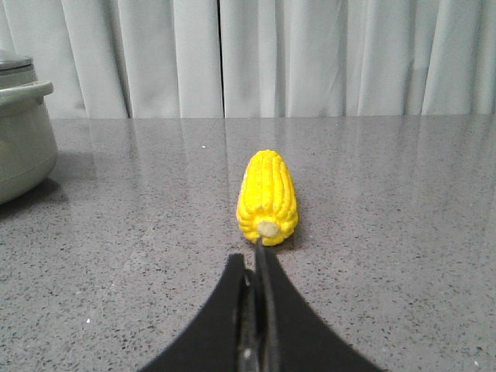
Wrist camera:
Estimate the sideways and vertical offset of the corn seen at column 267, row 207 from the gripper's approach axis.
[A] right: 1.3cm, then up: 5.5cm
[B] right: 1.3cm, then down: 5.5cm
[B]
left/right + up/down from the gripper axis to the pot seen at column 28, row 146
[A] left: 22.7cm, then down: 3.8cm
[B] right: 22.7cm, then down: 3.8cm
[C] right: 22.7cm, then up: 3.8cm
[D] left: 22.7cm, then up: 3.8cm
[A]
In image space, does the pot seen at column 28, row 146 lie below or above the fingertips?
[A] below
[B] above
[B]
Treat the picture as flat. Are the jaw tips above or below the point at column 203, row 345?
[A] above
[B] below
[A]
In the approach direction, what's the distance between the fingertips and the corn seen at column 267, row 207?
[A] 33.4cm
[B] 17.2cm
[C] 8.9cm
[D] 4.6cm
[B]
